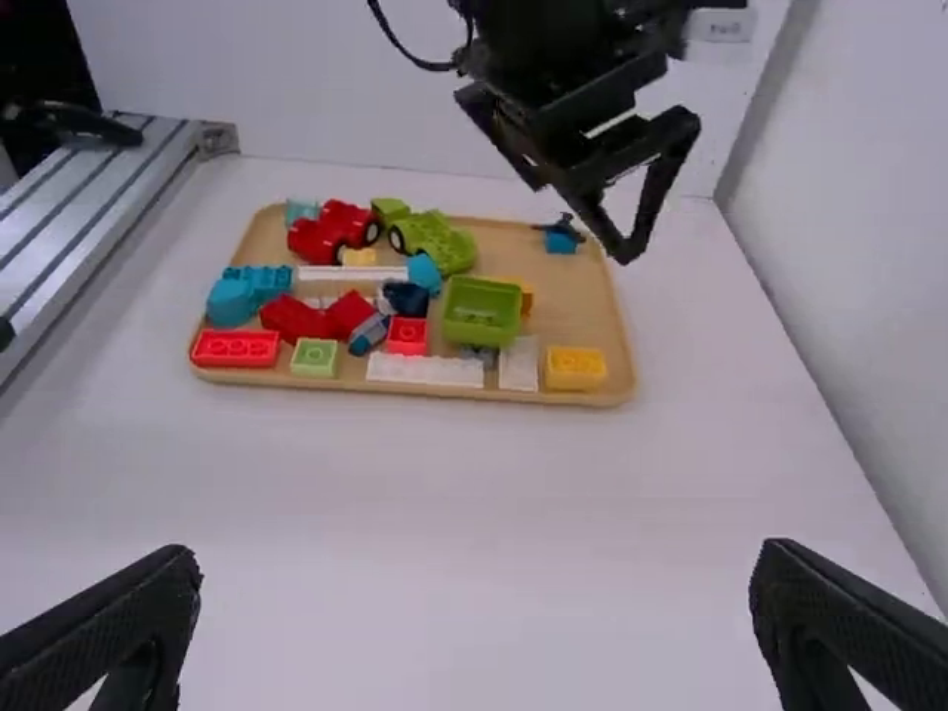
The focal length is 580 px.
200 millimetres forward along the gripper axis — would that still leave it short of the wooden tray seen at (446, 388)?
yep
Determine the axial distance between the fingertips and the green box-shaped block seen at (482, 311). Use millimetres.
420
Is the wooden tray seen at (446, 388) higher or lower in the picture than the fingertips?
higher
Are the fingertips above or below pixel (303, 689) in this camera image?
above
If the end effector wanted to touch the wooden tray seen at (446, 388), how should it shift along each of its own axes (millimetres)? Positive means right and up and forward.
[-26, -153, +346]
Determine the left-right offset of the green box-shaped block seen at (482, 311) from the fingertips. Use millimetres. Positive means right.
+3
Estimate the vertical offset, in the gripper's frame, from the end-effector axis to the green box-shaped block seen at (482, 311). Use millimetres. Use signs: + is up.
-115
